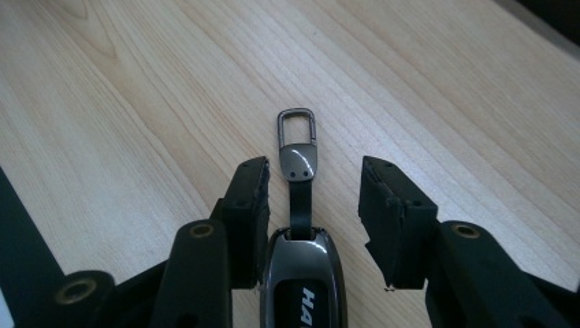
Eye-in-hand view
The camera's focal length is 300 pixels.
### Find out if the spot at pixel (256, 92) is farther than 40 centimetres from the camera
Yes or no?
No

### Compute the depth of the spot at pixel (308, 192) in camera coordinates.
About 15.4 centimetres

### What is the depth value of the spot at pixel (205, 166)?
About 17.3 centimetres

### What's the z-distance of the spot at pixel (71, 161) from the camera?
About 18.1 centimetres

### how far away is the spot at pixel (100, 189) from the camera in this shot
About 17.6 centimetres

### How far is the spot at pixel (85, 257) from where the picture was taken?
About 16.9 centimetres

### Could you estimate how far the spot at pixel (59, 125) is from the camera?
About 18.7 centimetres

